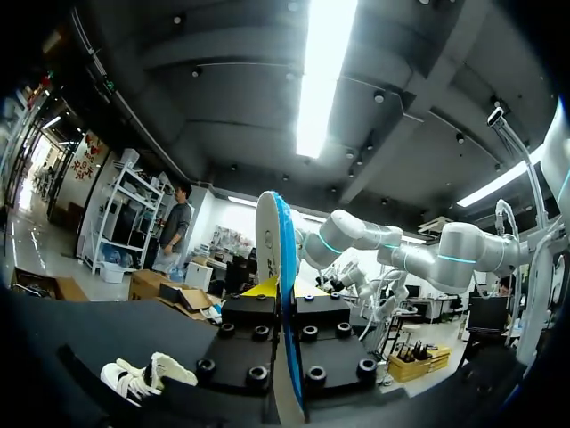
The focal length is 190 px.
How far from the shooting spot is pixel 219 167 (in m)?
5.152

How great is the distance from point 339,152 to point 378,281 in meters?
2.775

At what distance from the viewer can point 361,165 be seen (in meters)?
3.273

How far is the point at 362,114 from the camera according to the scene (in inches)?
96.50

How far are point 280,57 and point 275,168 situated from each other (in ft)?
9.919

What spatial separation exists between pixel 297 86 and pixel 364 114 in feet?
3.559

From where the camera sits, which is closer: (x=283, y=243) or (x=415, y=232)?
(x=283, y=243)

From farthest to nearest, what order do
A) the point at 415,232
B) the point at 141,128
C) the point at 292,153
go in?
1. the point at 415,232
2. the point at 292,153
3. the point at 141,128

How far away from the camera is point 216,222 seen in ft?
16.730

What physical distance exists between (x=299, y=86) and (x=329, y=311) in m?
2.856

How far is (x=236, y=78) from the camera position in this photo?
2.302 m

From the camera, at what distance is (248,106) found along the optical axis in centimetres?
285.0

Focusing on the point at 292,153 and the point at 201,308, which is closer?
the point at 201,308

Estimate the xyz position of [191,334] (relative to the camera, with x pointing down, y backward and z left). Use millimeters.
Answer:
(423, -469, 323)

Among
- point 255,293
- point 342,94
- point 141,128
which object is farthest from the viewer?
point 141,128

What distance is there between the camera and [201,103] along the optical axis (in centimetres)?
289.0

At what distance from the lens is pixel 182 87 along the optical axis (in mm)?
2485

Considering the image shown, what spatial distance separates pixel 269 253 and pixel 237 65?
2.932 metres

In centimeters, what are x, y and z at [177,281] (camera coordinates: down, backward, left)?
(142.8, -308.3, 216.3)

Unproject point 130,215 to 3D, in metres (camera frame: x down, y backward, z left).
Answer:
(0.107, -2.459, 2.741)

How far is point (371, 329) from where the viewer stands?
1107 mm

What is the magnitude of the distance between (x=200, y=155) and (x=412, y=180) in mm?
5328

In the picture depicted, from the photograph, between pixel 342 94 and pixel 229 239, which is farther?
pixel 229 239
